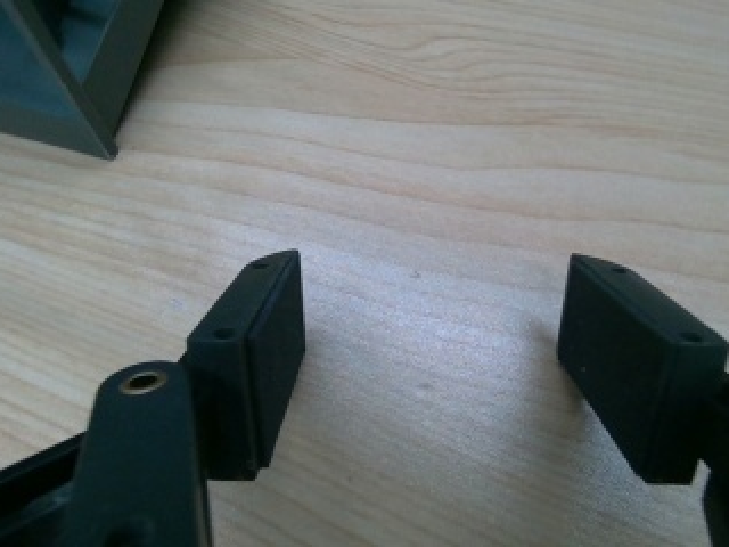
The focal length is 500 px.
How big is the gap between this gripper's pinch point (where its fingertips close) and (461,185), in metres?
0.04

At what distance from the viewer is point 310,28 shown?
0.16m

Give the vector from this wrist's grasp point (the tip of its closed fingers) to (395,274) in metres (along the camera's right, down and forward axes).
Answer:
(-0.008, -0.006, 0.006)

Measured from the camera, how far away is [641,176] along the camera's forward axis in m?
0.13

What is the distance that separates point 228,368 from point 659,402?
5.9 centimetres

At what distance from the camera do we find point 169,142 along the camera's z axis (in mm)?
140

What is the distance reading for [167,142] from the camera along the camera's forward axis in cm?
14.0

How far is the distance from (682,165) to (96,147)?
0.517ft

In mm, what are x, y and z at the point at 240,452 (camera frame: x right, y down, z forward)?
(-17, 25, 71)

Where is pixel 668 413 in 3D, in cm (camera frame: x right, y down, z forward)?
(4.2, 1.9, 6.6)

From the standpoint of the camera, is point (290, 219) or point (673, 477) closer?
point (673, 477)

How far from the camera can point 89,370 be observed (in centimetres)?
10.9

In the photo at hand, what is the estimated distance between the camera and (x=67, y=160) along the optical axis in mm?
138

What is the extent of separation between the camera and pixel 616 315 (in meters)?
0.07

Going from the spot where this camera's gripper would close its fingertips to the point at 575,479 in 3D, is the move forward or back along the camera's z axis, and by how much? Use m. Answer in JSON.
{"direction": "back", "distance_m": 0.017}

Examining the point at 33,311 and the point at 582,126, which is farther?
the point at 582,126

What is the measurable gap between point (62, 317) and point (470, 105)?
0.389ft

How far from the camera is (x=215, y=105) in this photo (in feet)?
0.48

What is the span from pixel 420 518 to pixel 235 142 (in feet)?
0.34

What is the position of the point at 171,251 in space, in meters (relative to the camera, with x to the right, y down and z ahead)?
(-0.046, -0.005, 0.123)

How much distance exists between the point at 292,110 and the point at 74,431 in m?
0.10

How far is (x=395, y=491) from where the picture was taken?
0.10m

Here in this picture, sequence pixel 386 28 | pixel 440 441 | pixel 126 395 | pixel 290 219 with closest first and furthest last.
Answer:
1. pixel 126 395
2. pixel 440 441
3. pixel 290 219
4. pixel 386 28

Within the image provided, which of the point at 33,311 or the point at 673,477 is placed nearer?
the point at 673,477

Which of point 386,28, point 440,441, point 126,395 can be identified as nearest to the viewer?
point 126,395

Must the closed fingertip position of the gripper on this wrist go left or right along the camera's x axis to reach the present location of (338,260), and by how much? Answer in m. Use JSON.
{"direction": "left", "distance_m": 0.022}

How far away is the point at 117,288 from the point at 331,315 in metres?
0.05
